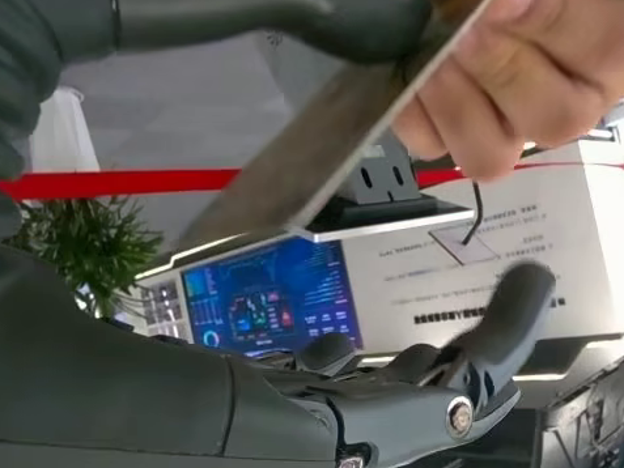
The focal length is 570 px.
Pixel x=390, y=217 — depth? Tell me briefly.
Answer:
Pixel x=390, y=217 sits about 1.30 metres away.
Estimate depth: pixel x=349, y=215. Tell me briefly.
Answer:
Its depth is about 1.26 metres.
So how far away from us is pixel x=370, y=220 in this picture? Tell me briefly.
Answer:
1.28 metres or so.
Depth reading at pixel x=408, y=188? Tell me briefly.
Answer:
Looks like 1.31 metres.
So how far is pixel x=408, y=188 from pixel x=349, y=215? Tell me briefly.
Answer:
I get 0.16 metres.
Can you measure pixel x=370, y=220 to pixel x=390, y=217? Tell me briefly.
Answer:
That's roughly 0.05 metres.
